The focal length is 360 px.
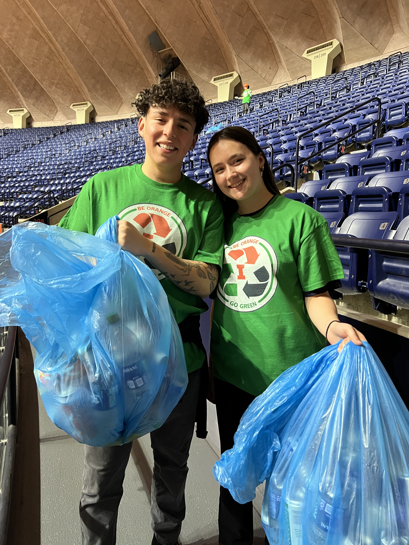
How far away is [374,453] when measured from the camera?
2.41 feet

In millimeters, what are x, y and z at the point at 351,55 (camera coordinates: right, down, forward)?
(6799, -10057, 16812)

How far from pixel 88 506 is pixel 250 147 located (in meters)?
1.20

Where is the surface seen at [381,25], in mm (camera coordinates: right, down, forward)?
(7687, -10753, 15797)

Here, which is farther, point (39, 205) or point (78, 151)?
point (78, 151)

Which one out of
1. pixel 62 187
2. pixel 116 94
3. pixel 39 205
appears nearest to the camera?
pixel 39 205

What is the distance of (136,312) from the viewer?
0.85m

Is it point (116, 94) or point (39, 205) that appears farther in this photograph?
point (116, 94)

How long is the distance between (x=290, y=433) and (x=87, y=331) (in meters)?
0.53

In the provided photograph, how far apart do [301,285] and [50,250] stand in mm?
731

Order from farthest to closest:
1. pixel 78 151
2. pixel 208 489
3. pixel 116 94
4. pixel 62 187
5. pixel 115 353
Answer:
pixel 116 94, pixel 78 151, pixel 62 187, pixel 208 489, pixel 115 353

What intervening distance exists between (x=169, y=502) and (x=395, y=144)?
5111 millimetres

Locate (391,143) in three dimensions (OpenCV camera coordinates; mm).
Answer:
(2511, -1740, 4887)

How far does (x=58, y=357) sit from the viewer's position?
0.78m

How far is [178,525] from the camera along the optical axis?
129 centimetres

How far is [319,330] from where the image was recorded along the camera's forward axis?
3.47ft

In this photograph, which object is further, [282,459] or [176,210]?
[176,210]

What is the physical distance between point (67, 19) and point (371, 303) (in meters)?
24.8

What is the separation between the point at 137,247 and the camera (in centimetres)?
95

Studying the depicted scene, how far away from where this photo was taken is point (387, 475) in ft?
2.35

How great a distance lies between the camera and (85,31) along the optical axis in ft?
68.3

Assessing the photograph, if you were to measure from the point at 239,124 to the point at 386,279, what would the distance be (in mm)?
12415

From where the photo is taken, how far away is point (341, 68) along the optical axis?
17344 mm
